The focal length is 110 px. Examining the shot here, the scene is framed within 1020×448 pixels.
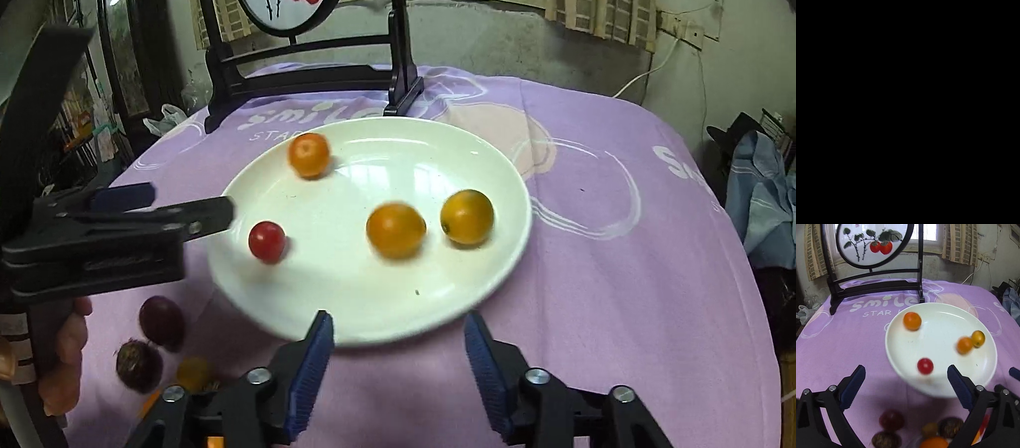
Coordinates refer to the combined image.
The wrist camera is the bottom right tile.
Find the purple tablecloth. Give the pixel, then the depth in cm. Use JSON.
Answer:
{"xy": [838, 344], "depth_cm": 22.8}

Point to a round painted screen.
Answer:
(871, 244)

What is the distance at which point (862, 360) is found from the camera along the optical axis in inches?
8.05

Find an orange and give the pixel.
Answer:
(933, 443)

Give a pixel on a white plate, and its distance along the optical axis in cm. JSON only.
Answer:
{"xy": [942, 382], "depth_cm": 16.9}

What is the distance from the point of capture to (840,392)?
2.38 inches

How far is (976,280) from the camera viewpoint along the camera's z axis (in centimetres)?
85.0

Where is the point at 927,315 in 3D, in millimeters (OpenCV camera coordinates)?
(52, -55, 281)

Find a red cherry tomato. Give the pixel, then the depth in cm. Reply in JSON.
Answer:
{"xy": [925, 366], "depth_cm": 16.8}

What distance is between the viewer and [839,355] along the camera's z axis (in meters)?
0.209

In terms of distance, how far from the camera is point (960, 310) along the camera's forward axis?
27.6cm

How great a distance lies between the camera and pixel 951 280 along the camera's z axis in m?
0.896

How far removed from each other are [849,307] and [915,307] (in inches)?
9.78

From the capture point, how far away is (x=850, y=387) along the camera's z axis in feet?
0.238

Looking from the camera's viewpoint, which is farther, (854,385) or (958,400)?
(958,400)

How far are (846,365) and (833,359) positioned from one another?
0.042 meters

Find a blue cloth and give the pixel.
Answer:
(1019,308)

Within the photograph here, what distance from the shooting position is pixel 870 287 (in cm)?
34.8

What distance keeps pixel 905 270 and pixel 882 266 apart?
2.211 ft

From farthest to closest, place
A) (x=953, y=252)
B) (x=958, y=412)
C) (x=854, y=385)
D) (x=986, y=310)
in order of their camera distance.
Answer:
1. (x=953, y=252)
2. (x=986, y=310)
3. (x=958, y=412)
4. (x=854, y=385)

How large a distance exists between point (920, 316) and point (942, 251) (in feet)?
2.743

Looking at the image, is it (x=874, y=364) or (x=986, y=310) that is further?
(x=986, y=310)

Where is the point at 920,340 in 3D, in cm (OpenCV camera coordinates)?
(2.8, 0.9, 23.7)
